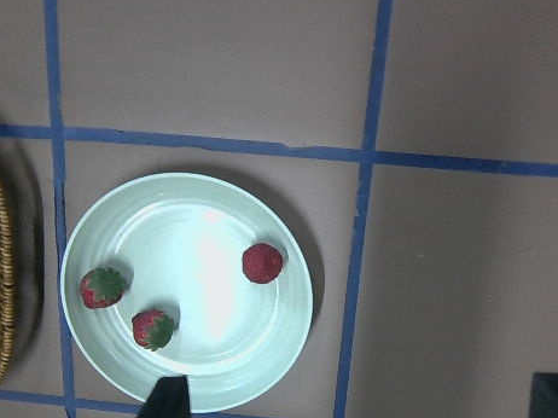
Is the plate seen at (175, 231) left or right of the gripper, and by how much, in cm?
12.8 cm to the left
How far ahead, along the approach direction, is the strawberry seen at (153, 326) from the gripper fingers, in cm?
~26.5 cm
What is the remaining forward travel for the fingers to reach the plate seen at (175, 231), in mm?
~284 mm
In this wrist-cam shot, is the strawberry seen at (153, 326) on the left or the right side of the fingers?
Left
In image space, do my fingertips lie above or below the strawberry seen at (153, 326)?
Below
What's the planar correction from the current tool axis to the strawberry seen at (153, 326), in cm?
14.4 cm to the left / 7.4 cm down
